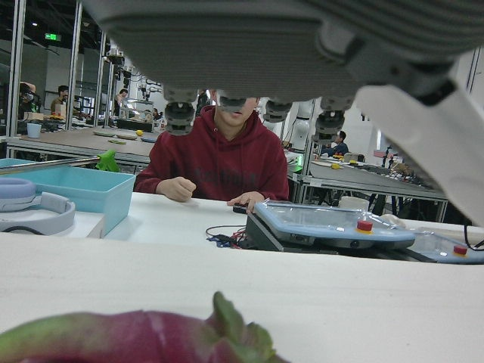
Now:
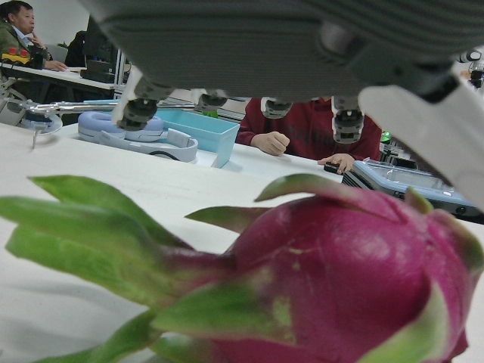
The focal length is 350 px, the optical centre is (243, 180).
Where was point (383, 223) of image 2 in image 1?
out of view
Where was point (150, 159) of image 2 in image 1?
[3, 239]
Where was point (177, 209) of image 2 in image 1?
[10, 312]
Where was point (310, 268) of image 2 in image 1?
out of view
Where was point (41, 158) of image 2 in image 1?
out of view
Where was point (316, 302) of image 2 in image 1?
out of view
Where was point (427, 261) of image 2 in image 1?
out of view
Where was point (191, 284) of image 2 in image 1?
out of view
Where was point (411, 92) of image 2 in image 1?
on the gripper
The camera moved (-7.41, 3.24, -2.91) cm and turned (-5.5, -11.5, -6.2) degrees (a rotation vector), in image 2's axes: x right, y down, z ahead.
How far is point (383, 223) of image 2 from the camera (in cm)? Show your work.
Same point in image 1: out of view, so can't triangulate
Estimated depth: about 10.8 cm
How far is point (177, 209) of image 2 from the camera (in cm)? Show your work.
Same point in image 1: (10, 312)
Lens distortion: small
Corrected for the turn = (10, 312) rotated by (5.5, 11.5, 6.2) degrees = (96, 245)
Parallax in x = 96 - 177 = -81 px
Pixels from centre = 96 - 243 = -147 px
Depth = (focal length * move right - pixels from centre * move ahead) / parallax = (350 * (-7.41) - (-147) * (-2.91)) / (-81) = (-2593.5 - 427.77) / (-81) = -3021.27 / (-81) = 37.3 cm
